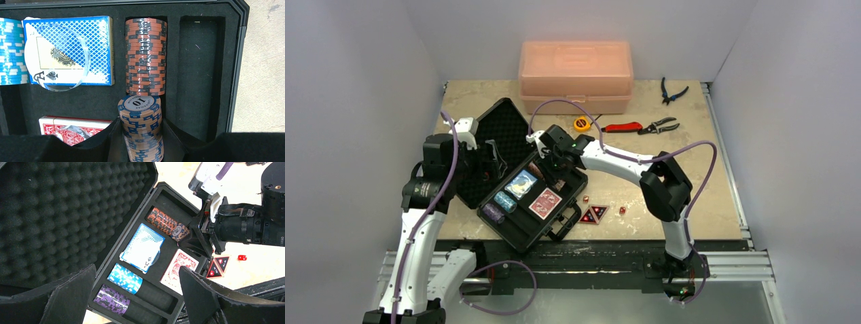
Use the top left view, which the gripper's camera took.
Q1. i need the depth for pixel <20, 70>
No need to be exact.
A1. That's 0.16 m.

Q2. Need the closer of the blue deck near <68, 50> and pixel <265, 57> to the camera.
A2. The blue deck near <68, 50> is the nearer one.

Q3. Can you tell me which is farther away, the red deck near <72, 130> or pixel <210, 9>?
A3. It's the red deck near <72, 130>.

Q4. Between the red deck near <72, 130> and the blue deck near <68, 50>, what's the distance? No need to be exact.
A4. Around 0.08 m.

